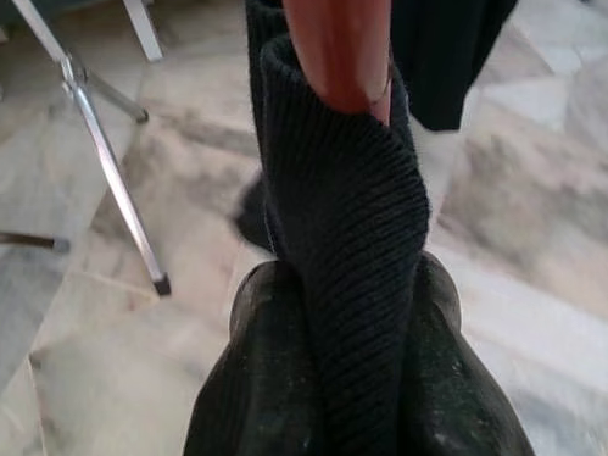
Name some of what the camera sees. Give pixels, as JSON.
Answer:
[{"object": "red hanger", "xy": [334, 28]}]

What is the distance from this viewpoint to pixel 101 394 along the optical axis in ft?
2.41

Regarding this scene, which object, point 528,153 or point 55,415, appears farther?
point 528,153

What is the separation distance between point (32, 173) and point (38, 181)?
3.0 centimetres

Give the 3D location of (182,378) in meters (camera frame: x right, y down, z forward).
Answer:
(-0.186, 0.230, 0.736)

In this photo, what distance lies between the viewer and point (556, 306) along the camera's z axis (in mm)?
752

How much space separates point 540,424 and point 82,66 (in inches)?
32.54

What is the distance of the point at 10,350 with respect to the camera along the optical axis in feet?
2.58

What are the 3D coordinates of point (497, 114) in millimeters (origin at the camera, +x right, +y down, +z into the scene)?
(378, -222, 965)

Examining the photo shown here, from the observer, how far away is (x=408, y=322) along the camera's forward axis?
0.198ft

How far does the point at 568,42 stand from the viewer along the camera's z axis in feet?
3.46

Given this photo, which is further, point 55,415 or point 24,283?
point 24,283

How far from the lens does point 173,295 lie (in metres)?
0.81

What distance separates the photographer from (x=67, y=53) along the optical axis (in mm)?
694

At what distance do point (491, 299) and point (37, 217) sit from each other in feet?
2.73

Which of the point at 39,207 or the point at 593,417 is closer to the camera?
the point at 593,417

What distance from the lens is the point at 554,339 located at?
724 millimetres

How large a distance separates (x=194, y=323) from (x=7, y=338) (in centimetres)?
31.8
